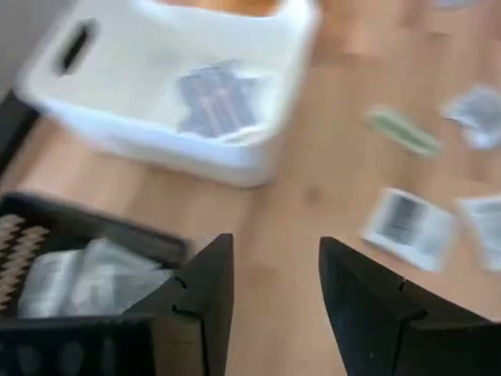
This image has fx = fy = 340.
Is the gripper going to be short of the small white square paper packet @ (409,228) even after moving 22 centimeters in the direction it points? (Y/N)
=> N
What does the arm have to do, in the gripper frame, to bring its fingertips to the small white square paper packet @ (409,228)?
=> The gripper should go 109 millimeters to the right, 57 millimeters down and 131 millimeters forward.
